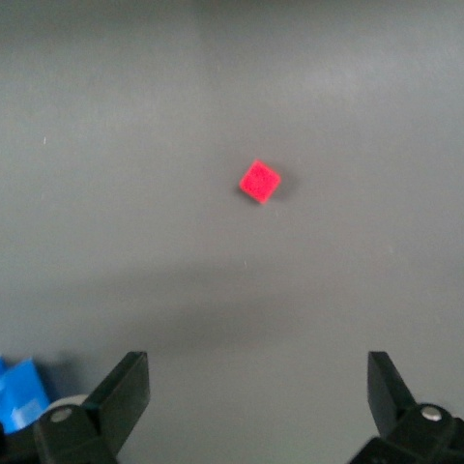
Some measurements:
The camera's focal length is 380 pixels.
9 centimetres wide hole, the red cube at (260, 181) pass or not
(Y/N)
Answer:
Y.
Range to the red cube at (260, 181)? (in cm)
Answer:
44.4 centimetres.
